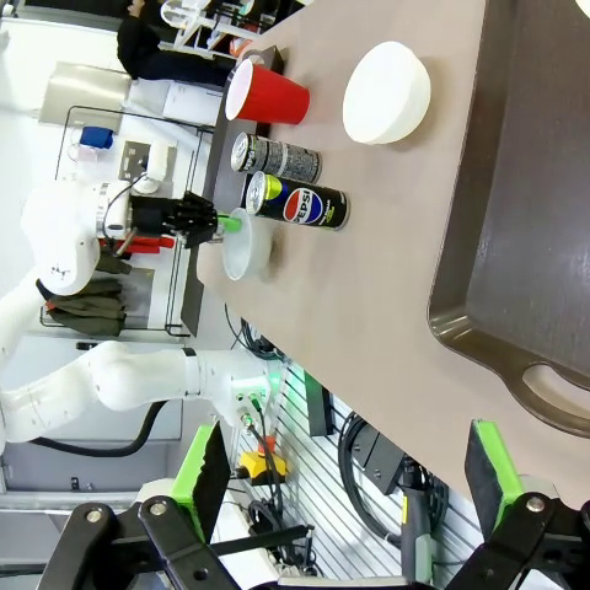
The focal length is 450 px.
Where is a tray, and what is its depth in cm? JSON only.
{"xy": [584, 261], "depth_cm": 27.6}
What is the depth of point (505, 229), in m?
0.336
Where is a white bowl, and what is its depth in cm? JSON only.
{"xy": [387, 92], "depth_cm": 40.1}
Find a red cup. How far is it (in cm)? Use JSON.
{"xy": [262, 95], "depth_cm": 59.1}
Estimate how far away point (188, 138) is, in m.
4.124
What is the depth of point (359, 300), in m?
0.503
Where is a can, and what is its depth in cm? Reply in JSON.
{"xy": [291, 202], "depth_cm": 48.9}
